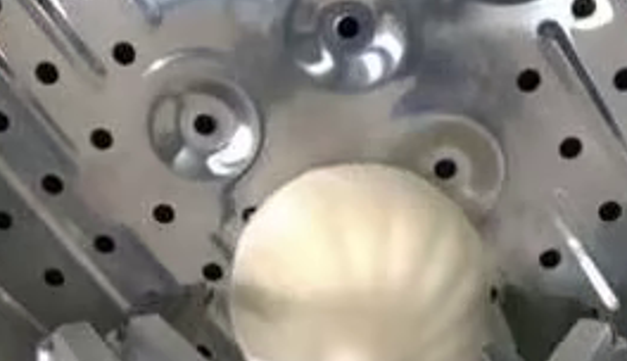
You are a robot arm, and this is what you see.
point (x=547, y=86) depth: 0.22 m
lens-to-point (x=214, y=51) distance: 0.22 m
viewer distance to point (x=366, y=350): 0.23 m
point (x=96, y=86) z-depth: 0.23 m
